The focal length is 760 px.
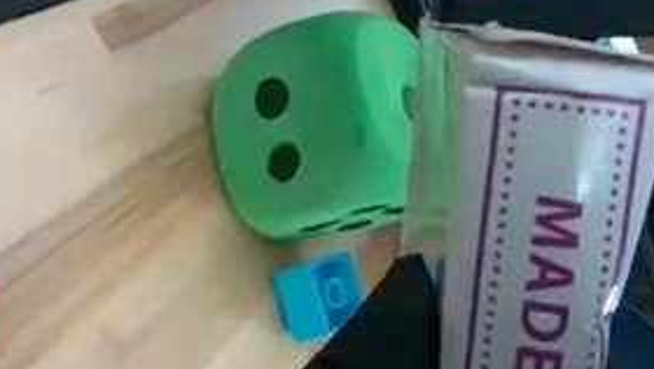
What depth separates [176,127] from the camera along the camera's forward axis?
0.319 metres

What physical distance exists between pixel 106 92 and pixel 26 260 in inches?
2.91

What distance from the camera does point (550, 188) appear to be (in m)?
0.064

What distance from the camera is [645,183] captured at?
0.063 meters

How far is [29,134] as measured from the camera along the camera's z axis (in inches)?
10.49

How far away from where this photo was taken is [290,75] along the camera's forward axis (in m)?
0.305

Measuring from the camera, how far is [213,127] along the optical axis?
32.4cm

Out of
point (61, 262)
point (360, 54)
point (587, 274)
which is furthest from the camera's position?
point (360, 54)

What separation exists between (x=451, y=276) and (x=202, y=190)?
0.262 meters

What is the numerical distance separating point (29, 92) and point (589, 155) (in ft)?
0.797

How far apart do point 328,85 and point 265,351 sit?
11.3 cm

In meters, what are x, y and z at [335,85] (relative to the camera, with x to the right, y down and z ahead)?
(0.004, -0.038, 0.295)

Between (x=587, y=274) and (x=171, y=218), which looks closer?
(x=587, y=274)

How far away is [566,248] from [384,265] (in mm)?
345

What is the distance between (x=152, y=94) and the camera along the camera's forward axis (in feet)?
1.031

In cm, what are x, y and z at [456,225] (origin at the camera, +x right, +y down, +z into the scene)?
(1.1, 0.4, 6.6)

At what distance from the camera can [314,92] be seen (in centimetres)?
29.9

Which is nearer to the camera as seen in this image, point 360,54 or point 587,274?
point 587,274

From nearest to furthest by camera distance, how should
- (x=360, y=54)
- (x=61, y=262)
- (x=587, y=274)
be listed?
1. (x=587, y=274)
2. (x=61, y=262)
3. (x=360, y=54)

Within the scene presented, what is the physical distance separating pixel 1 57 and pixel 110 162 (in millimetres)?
51

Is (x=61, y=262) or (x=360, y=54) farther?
(x=360, y=54)

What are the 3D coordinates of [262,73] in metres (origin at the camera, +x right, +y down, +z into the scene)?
(-0.025, -0.045, 0.311)

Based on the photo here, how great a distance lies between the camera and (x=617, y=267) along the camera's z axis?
0.064m
